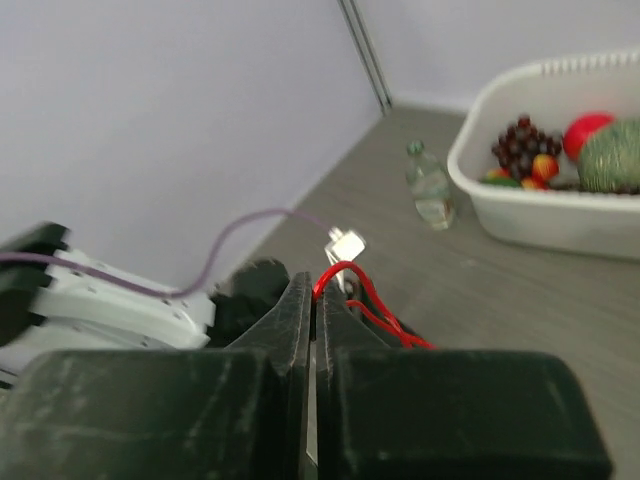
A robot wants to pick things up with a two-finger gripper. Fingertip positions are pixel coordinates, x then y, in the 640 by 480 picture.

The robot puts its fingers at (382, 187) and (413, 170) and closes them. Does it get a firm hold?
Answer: No

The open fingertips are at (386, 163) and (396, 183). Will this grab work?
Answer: No

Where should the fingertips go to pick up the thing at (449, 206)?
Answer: [[403, 170], [438, 157]]

